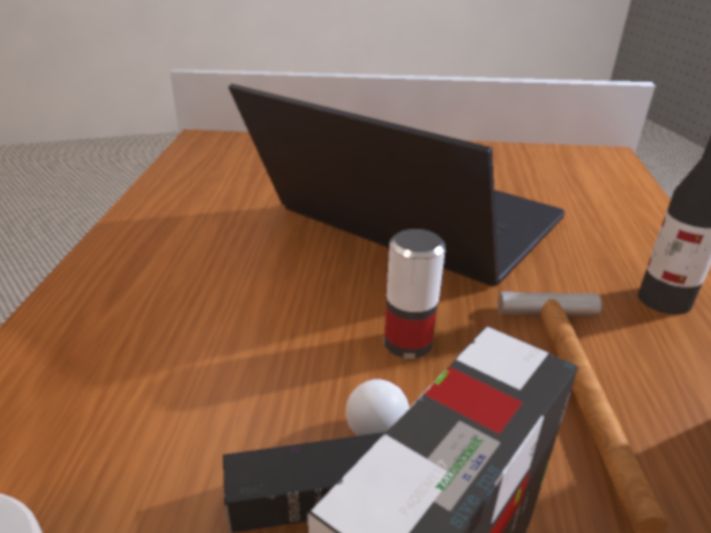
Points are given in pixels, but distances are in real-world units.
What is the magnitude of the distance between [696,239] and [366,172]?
369 mm

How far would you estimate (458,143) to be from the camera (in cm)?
59.7

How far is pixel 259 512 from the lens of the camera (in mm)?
453

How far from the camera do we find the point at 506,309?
2.281 ft

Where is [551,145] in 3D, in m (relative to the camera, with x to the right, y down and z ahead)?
(0.373, -0.232, 1.169)

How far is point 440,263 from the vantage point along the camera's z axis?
1.914 ft

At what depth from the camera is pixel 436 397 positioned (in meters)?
0.308

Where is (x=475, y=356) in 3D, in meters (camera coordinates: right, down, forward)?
(0.067, 0.051, 0.336)

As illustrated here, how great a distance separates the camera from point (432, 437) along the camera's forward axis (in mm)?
286

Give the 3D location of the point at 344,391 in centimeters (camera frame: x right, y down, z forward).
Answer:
(-1.1, 12.6, 59.6)

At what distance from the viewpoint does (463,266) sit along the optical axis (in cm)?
76.2

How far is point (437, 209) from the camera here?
70.0 cm

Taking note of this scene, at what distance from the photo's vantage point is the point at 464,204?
0.664 meters
